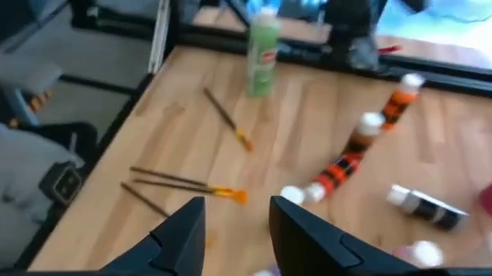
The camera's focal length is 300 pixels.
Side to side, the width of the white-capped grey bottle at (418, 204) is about 3 cm.
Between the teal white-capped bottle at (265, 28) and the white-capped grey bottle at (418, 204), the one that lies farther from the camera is the teal white-capped bottle.
